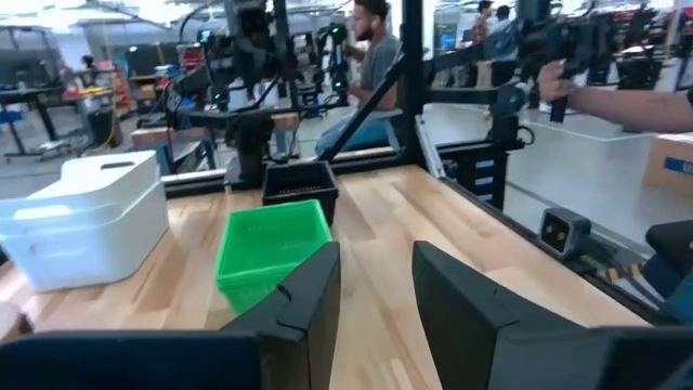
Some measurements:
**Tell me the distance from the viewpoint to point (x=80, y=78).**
3.54 metres.

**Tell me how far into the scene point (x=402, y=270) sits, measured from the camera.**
0.43 metres.

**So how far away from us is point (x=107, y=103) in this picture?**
3.56 metres.

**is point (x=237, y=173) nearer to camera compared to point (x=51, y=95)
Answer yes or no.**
Yes.

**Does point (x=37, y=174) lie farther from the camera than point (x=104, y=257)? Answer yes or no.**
Yes.

